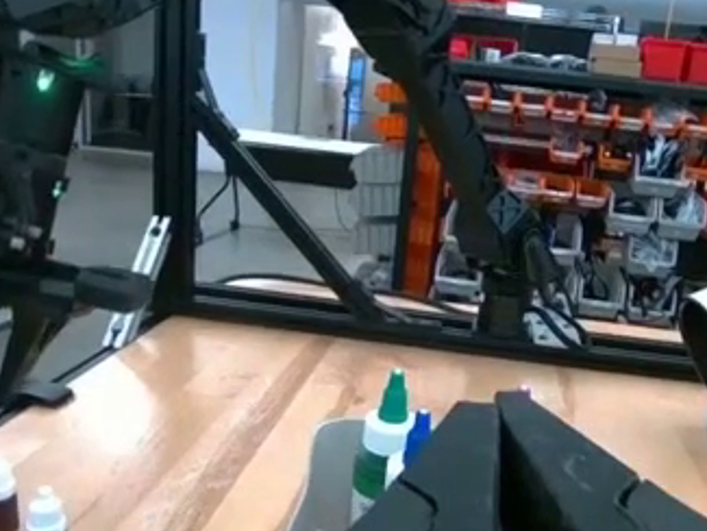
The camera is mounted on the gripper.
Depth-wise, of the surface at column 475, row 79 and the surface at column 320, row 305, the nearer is the surface at column 320, row 305.
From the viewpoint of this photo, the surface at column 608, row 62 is 82.9 inches away.
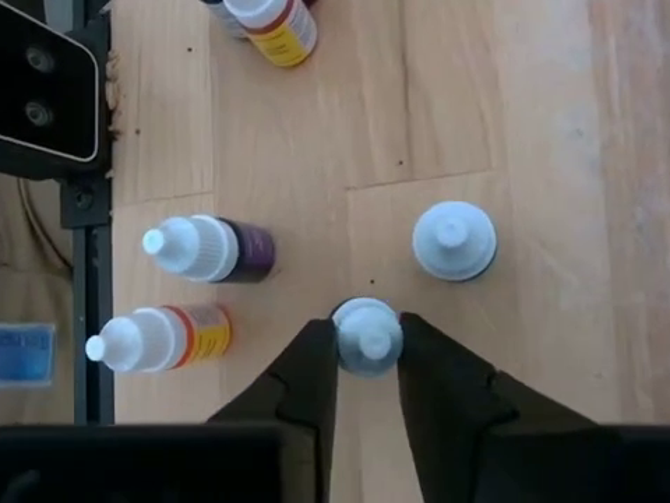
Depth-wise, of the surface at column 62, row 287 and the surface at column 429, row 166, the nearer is the surface at column 429, row 166.
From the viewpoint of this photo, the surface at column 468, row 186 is 5.1 inches away.
